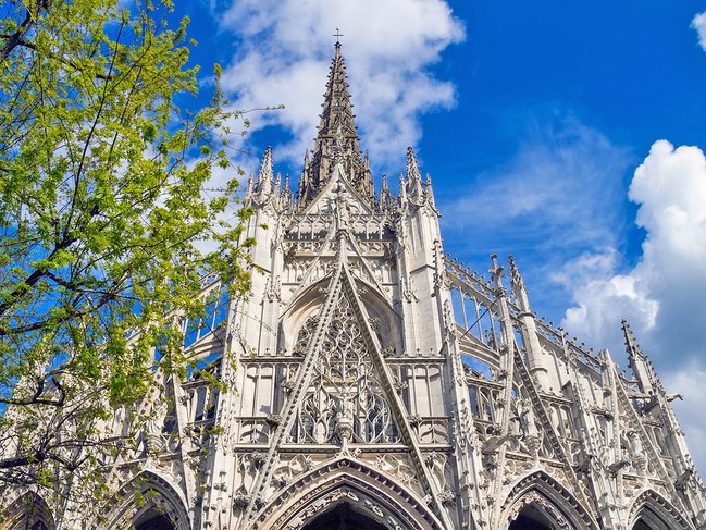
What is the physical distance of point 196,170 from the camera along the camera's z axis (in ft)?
31.9

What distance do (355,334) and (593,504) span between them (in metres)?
6.59

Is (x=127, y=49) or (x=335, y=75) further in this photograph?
(x=335, y=75)

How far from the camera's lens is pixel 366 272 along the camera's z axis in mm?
20865

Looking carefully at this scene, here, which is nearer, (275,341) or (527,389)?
(527,389)

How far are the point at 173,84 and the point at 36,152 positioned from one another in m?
2.79

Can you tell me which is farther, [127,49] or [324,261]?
[324,261]

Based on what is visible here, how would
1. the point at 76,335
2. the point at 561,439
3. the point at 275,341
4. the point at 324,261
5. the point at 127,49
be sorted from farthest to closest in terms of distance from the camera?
the point at 324,261
the point at 275,341
the point at 561,439
the point at 127,49
the point at 76,335

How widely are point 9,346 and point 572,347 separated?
1681 cm

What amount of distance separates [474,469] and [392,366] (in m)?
3.41

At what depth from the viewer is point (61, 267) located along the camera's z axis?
7590 millimetres

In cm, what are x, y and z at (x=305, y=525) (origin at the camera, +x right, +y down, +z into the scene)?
(-96, 522, 1230)

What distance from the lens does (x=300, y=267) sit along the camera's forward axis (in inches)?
846

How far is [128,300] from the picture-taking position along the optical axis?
884cm

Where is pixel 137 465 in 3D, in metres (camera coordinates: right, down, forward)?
(-4.54, 4.22, 12.87)

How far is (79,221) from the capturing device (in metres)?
8.02

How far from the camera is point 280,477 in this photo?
12697 mm

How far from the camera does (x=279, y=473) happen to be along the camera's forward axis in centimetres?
1276

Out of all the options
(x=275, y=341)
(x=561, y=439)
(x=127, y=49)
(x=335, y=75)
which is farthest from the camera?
(x=335, y=75)

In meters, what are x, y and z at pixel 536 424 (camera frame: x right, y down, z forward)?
(4.35, 3.79, 14.57)

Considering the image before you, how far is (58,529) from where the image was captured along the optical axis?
38.5 ft

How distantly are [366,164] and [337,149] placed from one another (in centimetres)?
327

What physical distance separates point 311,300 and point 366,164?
15.2 m
